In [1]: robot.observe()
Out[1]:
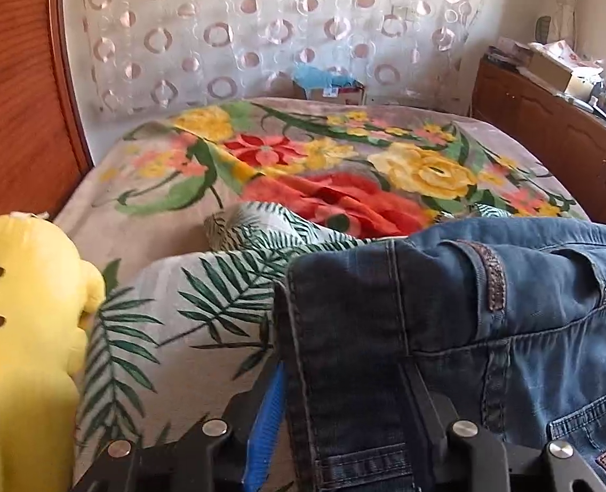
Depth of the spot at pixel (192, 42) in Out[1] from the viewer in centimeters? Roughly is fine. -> In camera coordinates, the spot at pixel (192, 42) in Out[1] has a depth of 140 cm.
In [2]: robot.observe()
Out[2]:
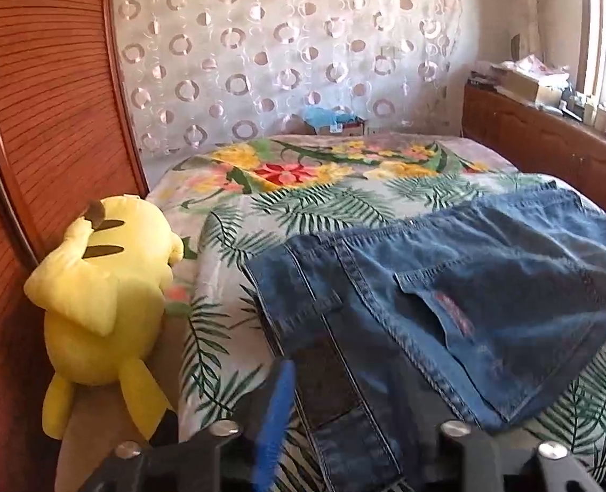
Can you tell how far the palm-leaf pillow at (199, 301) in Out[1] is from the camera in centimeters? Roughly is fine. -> Seen from the camera, the palm-leaf pillow at (199, 301) in Out[1] lies at a depth of 19 cm.
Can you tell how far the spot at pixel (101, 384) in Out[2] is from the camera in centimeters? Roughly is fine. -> The camera is separated from the spot at pixel (101, 384) in Out[2] by 43 cm.
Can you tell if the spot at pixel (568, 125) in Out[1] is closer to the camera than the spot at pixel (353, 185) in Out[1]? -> nope
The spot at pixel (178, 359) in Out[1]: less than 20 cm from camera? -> yep
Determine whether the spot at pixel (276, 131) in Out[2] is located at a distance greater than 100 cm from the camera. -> yep
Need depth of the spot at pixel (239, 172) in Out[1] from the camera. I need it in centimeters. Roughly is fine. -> The distance from the camera to the spot at pixel (239, 172) in Out[1] comes out to 73 cm.
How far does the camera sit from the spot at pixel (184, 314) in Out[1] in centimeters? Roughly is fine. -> From the lens, the spot at pixel (184, 314) in Out[1] is about 18 cm away.
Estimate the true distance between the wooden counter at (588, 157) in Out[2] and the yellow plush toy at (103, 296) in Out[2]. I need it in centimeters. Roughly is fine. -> The straight-line distance between the wooden counter at (588, 157) in Out[2] and the yellow plush toy at (103, 296) in Out[2] is 185 cm.
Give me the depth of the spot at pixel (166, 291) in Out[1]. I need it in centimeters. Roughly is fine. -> The image puts the spot at pixel (166, 291) in Out[1] at a depth of 19 cm.
